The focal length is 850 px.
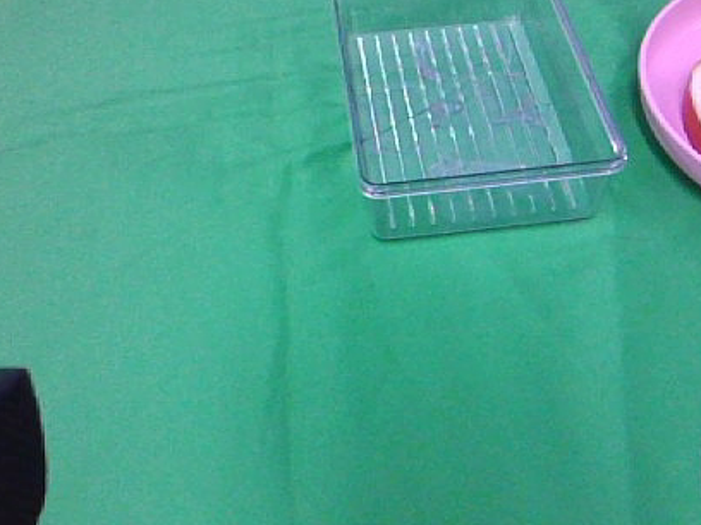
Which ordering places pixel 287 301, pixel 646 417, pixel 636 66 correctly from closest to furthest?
pixel 646 417 → pixel 287 301 → pixel 636 66

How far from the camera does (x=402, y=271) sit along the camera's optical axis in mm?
436

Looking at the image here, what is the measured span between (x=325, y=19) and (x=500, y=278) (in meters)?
0.233

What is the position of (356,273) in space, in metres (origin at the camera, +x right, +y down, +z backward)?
(0.003, 0.006, -0.437)

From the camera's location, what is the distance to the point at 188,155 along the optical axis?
49.1cm

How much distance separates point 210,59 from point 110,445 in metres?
0.260

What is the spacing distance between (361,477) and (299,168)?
7.23 inches

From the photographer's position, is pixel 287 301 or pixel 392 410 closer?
pixel 392 410

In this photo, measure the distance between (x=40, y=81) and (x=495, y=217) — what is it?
29.9cm

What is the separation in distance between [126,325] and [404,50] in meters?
0.248

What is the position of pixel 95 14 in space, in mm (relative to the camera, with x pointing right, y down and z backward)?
(-173, -168, -571)

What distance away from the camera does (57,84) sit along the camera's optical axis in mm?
531

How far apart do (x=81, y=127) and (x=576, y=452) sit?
33.3cm

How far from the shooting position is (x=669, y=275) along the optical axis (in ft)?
1.404

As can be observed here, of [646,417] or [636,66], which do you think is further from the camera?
[636,66]

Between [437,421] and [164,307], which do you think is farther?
[164,307]

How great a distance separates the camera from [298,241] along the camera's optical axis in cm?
45.1

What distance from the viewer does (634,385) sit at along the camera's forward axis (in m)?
0.393

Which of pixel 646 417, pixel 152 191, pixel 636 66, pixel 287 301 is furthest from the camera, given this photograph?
pixel 636 66

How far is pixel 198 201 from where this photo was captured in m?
0.469

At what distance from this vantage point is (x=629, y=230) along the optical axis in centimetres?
44.5

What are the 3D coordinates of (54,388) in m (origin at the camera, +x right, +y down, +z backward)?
(-0.138, 0.058, -0.406)

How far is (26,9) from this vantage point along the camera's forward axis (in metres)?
0.576
